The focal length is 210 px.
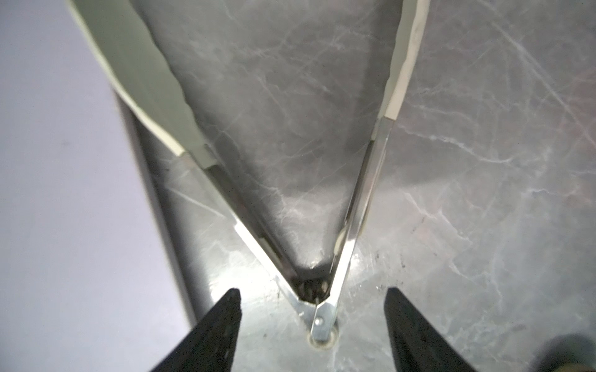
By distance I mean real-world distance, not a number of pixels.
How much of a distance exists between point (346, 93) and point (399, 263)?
0.117 meters

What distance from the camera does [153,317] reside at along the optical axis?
142mm

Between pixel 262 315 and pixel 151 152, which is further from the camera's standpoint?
pixel 262 315

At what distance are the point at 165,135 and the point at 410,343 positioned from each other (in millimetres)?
127

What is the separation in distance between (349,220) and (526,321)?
17.6 cm

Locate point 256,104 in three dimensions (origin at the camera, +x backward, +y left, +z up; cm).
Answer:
(-12.7, 3.3, 4.3)

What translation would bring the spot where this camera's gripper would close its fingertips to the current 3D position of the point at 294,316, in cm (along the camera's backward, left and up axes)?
(-6.0, 1.2, -4.4)

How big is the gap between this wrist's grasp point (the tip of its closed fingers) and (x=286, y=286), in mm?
43

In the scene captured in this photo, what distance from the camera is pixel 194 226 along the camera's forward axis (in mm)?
136

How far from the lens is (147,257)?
135mm

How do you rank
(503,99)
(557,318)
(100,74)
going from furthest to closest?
1. (557,318)
2. (503,99)
3. (100,74)

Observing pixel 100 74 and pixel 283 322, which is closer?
pixel 100 74

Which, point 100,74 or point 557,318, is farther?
point 557,318

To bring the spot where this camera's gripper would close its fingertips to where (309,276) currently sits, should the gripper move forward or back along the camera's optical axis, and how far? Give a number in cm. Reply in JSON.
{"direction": "forward", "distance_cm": 5.5}

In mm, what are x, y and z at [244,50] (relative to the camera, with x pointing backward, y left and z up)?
(-121, 39, 70)

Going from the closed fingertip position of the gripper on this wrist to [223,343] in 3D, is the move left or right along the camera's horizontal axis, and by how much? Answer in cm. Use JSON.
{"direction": "left", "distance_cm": 3.1}

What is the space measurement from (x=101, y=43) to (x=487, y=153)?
0.222 m

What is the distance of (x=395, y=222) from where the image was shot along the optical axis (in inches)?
5.77

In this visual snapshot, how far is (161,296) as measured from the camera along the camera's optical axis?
5.52 inches

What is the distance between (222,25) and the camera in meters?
0.118

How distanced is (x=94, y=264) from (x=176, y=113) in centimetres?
10.8

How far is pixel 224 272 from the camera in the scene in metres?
0.144

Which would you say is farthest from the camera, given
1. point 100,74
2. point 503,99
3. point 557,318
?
point 557,318

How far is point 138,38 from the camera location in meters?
0.109

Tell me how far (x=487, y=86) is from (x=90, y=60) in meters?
0.234

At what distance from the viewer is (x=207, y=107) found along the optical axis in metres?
0.125

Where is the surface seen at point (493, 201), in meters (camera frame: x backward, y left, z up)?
(-0.149, -0.129, -0.015)
